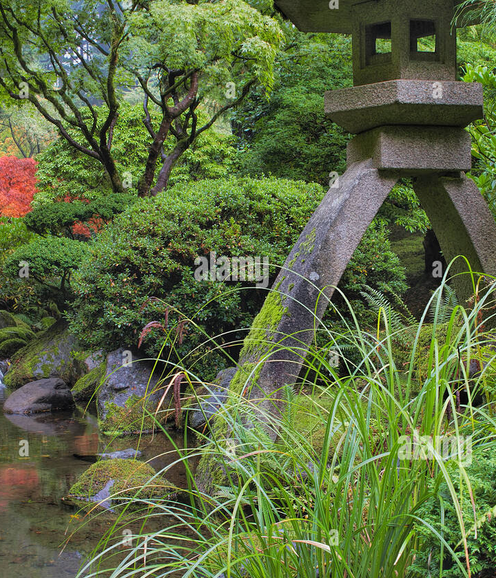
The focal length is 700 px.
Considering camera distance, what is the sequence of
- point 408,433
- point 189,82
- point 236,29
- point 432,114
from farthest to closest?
point 189,82, point 236,29, point 432,114, point 408,433

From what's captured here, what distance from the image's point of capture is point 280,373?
471cm

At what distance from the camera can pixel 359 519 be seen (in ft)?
7.30

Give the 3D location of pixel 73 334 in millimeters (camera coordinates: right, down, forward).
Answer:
(-2295, 594, 9187)

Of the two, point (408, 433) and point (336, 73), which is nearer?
point (408, 433)

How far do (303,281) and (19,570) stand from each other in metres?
2.49

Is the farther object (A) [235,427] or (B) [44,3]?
(B) [44,3]

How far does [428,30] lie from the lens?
18.0 feet

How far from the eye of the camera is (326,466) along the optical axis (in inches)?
93.0

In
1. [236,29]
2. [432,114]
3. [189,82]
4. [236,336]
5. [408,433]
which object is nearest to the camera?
[408,433]

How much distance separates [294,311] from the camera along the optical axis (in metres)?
4.74

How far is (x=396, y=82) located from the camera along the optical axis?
15.7 ft

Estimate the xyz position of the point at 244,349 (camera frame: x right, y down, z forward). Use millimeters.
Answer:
(-28, 431, 5017)

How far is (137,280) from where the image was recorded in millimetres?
7523

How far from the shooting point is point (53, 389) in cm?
876

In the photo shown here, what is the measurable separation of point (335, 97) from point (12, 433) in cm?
481

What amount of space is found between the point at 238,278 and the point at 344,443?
4784 mm

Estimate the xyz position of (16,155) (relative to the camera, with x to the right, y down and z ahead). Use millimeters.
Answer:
(-9622, -5552, 29103)

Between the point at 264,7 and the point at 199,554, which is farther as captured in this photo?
the point at 264,7

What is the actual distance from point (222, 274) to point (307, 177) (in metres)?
2.69

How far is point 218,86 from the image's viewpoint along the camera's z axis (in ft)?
34.2

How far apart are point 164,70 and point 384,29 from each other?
605cm

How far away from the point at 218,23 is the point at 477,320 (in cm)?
581
